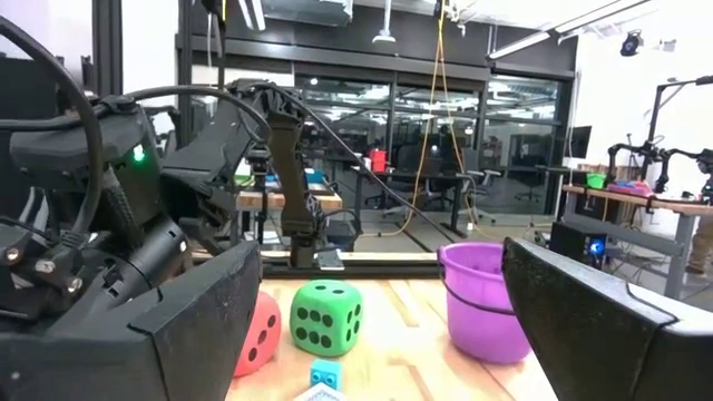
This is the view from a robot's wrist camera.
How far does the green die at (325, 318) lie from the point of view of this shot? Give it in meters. 0.465 m.
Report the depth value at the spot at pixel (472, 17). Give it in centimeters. 472.0 cm.
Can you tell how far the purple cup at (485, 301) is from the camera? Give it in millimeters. 451 mm.
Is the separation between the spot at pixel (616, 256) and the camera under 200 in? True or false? True.
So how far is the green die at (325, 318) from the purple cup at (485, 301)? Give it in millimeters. 201 mm.
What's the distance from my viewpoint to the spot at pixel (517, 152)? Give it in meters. 5.051 m.
